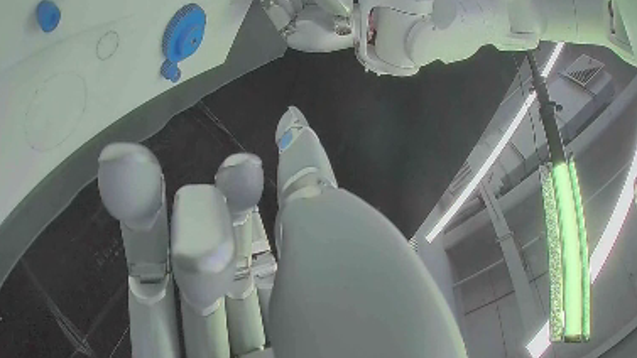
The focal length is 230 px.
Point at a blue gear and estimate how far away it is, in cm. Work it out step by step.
Position in the image: (185, 32)
Opposite edges: (170, 61), (198, 5)
Apparent size = √((198 - 170)² + (61 - 5)²) = 63 px
Real size ≈ 5.9 cm
Depth = focal length · real size / apparent size = 230 · 5.9 / 63 = 21.5 cm
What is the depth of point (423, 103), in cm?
106.0
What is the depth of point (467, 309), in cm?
227.2
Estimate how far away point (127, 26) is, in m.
0.14
